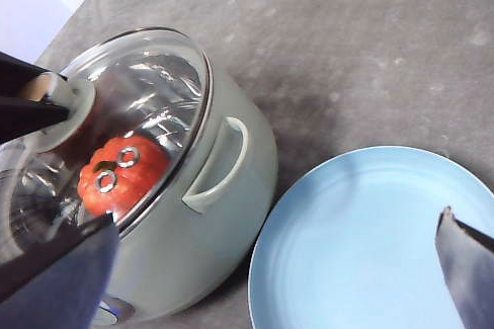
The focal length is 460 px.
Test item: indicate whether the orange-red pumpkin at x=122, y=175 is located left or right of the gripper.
Hmm, left.

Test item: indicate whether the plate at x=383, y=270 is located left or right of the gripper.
Hmm, right.

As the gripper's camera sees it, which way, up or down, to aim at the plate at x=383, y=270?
Camera frame says down.

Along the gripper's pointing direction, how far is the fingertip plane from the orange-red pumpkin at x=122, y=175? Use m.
Looks like 0.236 m.

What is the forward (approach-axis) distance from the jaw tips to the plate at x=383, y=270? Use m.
The plate at x=383, y=270 is 0.174 m ahead.

